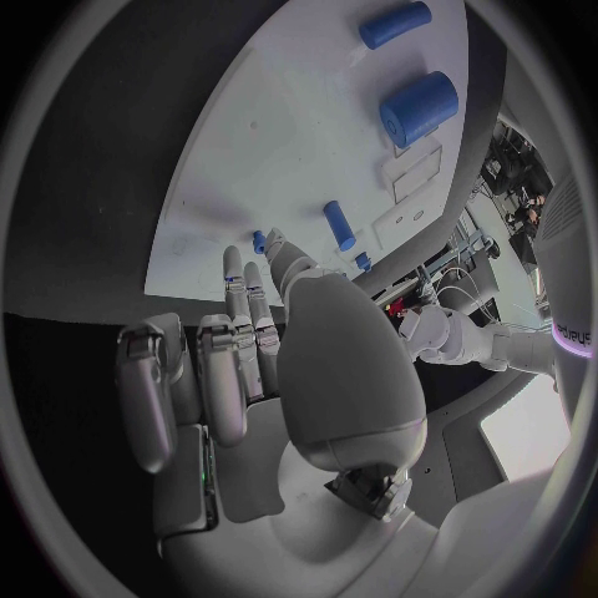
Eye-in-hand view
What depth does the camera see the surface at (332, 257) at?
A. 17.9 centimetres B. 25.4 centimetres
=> B
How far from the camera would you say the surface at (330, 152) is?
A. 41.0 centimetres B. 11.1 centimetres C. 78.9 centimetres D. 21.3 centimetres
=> B
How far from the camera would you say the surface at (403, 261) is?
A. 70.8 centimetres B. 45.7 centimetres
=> B
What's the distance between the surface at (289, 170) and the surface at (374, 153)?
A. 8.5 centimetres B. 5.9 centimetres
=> A
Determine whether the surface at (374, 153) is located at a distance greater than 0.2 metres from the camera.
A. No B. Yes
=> A
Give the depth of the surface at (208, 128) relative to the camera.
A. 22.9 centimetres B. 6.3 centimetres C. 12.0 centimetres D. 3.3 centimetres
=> B
